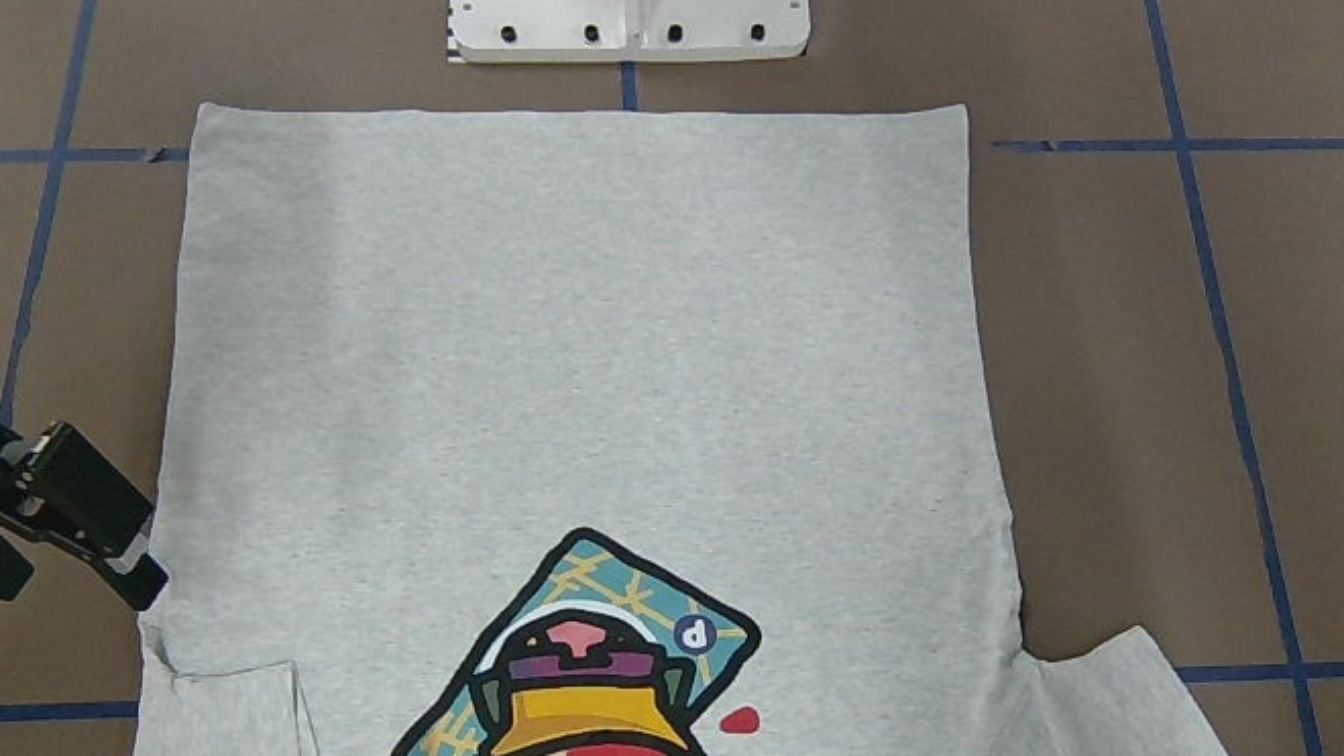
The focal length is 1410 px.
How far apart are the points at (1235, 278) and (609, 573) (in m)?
0.482
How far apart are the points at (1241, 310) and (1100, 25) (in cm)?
26.1
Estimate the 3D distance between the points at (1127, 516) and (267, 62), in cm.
68.4
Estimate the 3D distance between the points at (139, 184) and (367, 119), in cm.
16.1
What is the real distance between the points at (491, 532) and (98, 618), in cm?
23.8
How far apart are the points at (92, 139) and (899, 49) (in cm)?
58.0
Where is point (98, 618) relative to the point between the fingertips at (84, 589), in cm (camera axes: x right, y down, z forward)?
-6.6, 2.7, 16.0
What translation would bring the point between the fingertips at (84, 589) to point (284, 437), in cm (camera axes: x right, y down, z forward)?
2.9, -8.4, 21.1
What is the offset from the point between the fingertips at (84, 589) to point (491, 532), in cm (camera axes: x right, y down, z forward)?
16.5, -2.4, 18.7
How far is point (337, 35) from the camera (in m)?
1.025
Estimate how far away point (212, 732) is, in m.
0.805
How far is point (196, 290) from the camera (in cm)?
92.8
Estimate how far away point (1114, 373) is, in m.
0.936
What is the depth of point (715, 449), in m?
0.897
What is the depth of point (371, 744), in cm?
81.2
